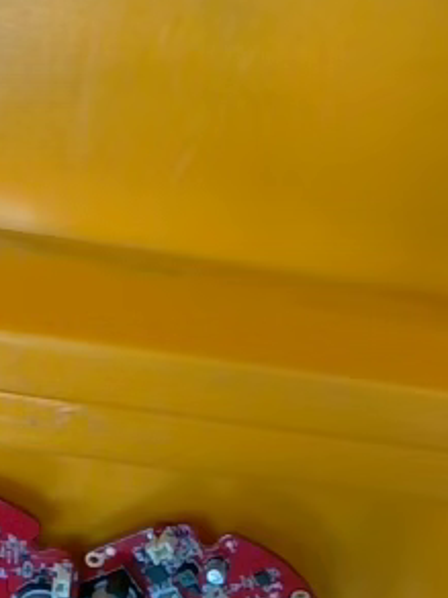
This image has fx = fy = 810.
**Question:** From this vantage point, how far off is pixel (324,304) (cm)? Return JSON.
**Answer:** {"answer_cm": 23.0}

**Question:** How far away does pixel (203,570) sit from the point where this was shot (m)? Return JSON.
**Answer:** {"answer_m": 0.255}

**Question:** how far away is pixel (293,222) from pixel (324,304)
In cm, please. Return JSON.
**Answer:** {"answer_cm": 2.7}

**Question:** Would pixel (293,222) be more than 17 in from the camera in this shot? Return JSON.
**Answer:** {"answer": false}

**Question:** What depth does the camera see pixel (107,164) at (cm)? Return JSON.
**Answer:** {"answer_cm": 23.0}

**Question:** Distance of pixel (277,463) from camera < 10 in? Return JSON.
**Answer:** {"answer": true}

